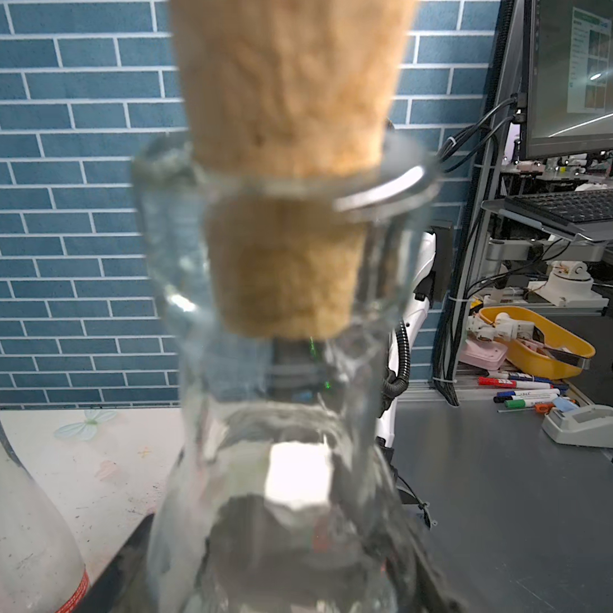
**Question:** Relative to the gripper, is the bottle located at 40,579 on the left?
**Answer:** Yes.

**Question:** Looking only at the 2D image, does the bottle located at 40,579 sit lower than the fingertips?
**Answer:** Yes.

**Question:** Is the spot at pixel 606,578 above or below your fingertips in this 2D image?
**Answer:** Below.

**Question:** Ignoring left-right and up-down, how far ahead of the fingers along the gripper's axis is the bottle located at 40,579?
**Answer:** 14.7 cm.

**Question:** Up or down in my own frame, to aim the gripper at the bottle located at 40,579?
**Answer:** Down.

